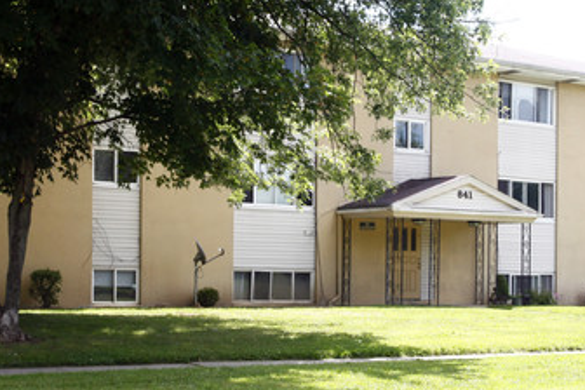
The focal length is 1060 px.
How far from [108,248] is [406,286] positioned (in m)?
9.61

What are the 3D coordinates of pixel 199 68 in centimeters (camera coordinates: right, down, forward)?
(-114, -155, 1297)

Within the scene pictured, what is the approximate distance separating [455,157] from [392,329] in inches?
581

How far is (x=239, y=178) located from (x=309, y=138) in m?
2.07

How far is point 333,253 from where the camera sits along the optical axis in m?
30.3

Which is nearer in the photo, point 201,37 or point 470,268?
point 201,37

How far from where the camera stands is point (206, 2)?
1387cm

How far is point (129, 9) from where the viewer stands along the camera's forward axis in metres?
12.5

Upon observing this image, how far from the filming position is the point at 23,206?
15169 millimetres

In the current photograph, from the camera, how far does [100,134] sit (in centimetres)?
2033

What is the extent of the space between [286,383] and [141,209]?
16454 mm

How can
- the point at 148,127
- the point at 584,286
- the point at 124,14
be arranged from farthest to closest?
1. the point at 584,286
2. the point at 148,127
3. the point at 124,14

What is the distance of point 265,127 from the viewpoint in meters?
16.0

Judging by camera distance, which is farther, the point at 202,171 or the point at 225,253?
the point at 225,253

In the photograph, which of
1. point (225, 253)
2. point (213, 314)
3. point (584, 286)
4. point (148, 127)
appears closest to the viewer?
point (148, 127)

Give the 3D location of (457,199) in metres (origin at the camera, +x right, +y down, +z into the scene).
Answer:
(4.69, 0.12, 30.47)

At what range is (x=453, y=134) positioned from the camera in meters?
32.9

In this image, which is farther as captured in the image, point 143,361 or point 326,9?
point 326,9

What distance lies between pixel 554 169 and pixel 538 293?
164 inches

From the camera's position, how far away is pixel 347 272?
30390 millimetres

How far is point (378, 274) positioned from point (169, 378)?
20.1 m

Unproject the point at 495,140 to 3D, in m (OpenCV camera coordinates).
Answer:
(6.40, -1.74, 33.68)

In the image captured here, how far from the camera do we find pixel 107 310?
23721mm
